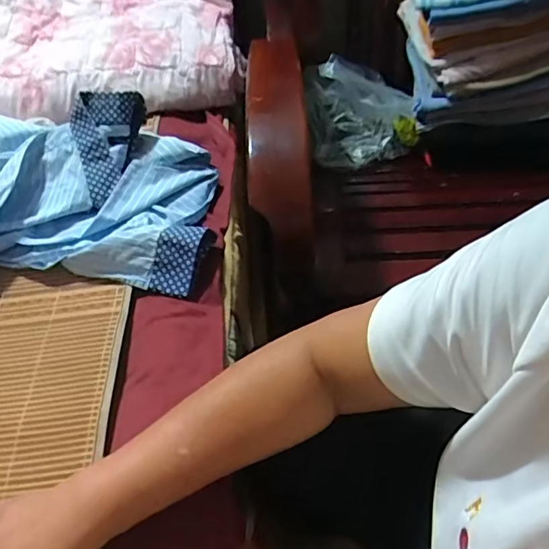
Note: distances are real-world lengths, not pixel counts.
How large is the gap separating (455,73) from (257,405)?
67.2cm

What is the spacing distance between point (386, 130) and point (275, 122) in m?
0.367

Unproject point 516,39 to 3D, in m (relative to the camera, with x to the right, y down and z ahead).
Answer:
(0.379, -0.367, 0.832)

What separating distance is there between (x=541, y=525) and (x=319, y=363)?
0.194 m

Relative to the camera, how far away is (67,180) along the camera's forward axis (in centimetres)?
66.4

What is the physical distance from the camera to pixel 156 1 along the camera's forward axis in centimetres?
87.0

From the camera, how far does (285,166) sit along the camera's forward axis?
1.956 ft

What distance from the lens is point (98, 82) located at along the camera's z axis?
0.791m

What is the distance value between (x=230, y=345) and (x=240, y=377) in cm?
15.3

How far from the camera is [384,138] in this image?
0.943 m

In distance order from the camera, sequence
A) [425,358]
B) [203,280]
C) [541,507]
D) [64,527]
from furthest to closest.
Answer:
[203,280] > [64,527] > [425,358] > [541,507]

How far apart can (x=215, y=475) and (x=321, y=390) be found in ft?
0.345

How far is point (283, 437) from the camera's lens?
1.390 feet

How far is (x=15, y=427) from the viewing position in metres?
0.505

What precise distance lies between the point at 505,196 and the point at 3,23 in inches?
33.91

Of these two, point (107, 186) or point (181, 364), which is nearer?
point (181, 364)

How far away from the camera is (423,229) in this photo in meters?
0.812

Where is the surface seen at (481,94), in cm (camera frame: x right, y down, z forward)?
(33.6, -29.3, 86.3)

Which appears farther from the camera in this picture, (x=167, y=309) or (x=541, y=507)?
(x=167, y=309)

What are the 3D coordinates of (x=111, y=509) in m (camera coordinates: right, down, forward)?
(-0.120, 0.174, 0.392)

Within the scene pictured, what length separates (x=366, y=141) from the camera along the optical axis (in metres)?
0.938

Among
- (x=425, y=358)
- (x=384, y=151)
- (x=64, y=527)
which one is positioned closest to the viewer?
(x=425, y=358)
